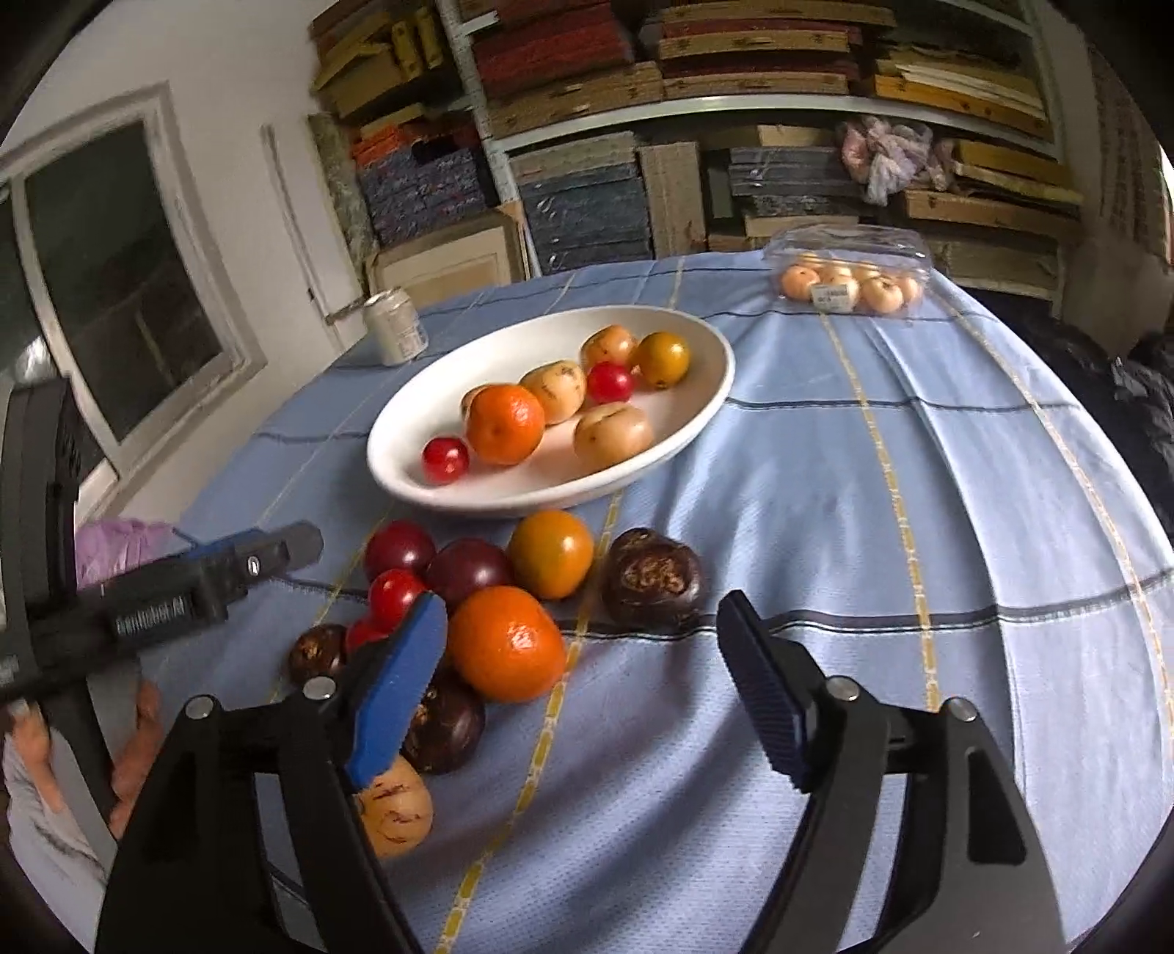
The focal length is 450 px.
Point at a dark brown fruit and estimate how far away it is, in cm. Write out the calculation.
Pixel: (654, 581)
Endpoints: (602, 577), (703, 579)
Apparent size = √((703 - 602)² + (579 - 577)²) = 101 px
True size ≈ 4.2 cm
Depth = focal length × true size / apparent size = 450 × 4.2 / 101 = 18.7 cm
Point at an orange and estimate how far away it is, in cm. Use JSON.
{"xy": [507, 647], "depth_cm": 14.8}
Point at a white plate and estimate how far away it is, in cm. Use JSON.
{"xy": [425, 409], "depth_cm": 34.8}
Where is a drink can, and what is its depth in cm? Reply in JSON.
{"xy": [389, 312], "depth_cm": 47.2}
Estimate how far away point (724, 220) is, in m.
1.204
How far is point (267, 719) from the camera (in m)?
0.062
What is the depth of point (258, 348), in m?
1.144
